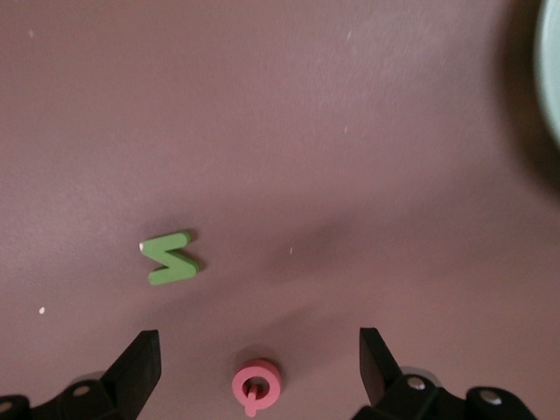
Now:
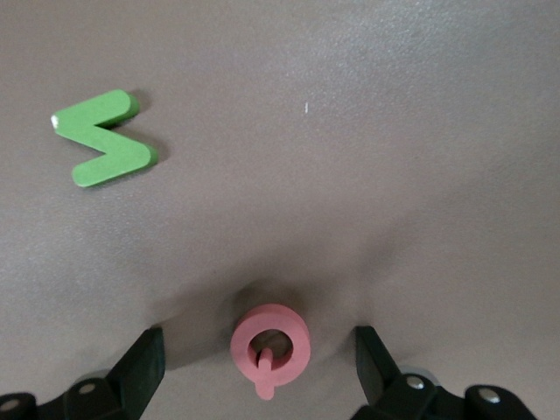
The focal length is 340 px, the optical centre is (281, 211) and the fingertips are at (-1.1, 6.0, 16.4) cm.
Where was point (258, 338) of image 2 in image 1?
[249, 381]
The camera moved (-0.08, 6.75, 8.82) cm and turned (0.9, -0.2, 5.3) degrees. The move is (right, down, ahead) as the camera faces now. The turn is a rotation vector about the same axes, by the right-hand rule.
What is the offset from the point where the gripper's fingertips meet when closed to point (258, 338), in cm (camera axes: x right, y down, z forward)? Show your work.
In image 1: (249, 381)
Lens distortion: small
Corrected for the turn = (249, 381) rotated by (-0.9, 0.2, -5.3) degrees = (266, 390)
Shift in y = 390 - 338 = 52 px
Pixels from centre = 390 - 211 = 179 px
Depth = (focal length * move down - pixels from centre * move ahead) / shift = (340 * 6.75 - 179 * 8.82) / 52 = (2295 - 1578.78) / 52 = 716.22 / 52 = 13.8 cm
Right of the camera = (x - centre x) * depth / focal length = (258 - 281) * 13.8 / 340 = -0.9 cm
Down from the camera = (y - centre y) * depth / focal length = (338 - 211) * 13.8 / 340 = 5.2 cm
Offset = (right, down, depth) - fingertips = (-0.9, 5.2, 13.8) - (-1.1, 6.0, 16.4) = (0.2, -0.8, -2.6) cm
Is that point where the fingertips would close? maybe
